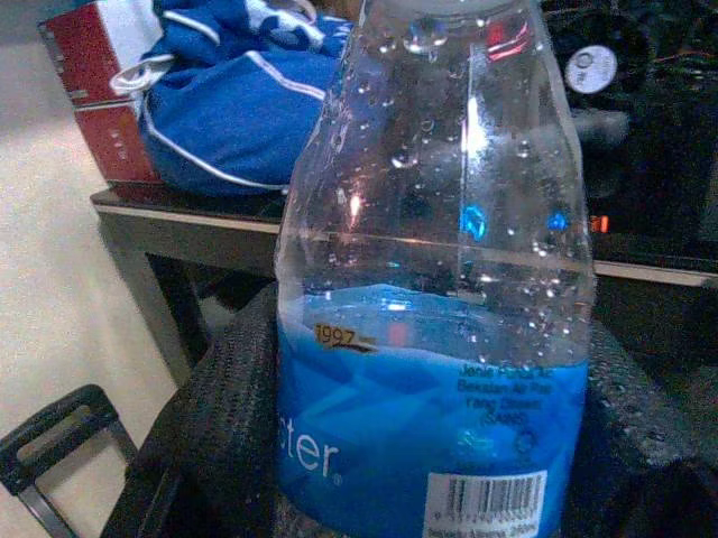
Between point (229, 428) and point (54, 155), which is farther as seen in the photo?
point (54, 155)

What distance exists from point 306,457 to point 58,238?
697mm

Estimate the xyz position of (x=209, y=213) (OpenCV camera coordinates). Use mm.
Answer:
(-158, -56, 470)

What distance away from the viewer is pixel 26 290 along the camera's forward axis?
60.2cm

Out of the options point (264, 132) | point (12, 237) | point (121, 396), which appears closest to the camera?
point (264, 132)

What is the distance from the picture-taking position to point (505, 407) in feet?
0.19

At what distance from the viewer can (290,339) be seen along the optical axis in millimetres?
67

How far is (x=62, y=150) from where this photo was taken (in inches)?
24.20

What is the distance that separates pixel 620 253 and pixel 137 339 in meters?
0.71

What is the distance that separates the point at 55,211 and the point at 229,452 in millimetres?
696

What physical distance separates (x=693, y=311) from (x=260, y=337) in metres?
0.28

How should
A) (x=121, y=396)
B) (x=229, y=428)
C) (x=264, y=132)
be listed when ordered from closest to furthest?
(x=229, y=428) < (x=264, y=132) < (x=121, y=396)

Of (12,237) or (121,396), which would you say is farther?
(121,396)

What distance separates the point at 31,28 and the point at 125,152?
186mm

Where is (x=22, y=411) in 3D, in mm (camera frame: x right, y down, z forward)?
(-460, 196, 615)

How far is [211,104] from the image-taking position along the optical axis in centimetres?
44.9

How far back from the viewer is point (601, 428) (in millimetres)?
63

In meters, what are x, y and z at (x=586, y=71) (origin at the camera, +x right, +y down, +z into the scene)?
(0.240, -0.211, 0.483)

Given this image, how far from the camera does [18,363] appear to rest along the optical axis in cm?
60.5

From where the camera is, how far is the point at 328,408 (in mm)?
62

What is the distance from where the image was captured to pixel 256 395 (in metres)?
0.07

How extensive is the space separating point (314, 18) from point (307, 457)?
566mm

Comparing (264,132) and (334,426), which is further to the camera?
(264,132)
